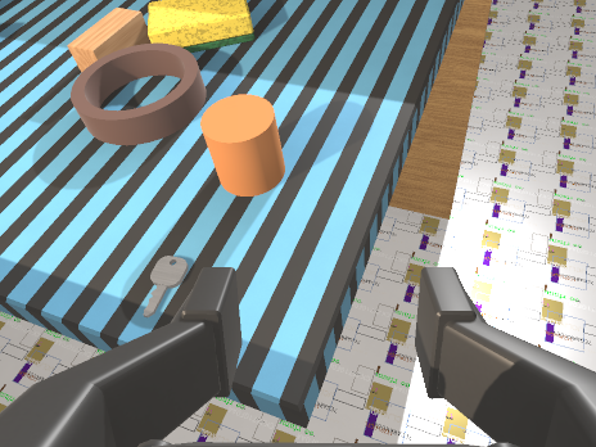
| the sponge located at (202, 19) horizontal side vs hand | left |
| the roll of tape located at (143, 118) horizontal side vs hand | left |
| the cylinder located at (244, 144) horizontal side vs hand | left |
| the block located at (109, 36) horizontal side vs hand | left |
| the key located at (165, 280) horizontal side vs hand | left |
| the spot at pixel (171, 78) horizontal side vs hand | left |
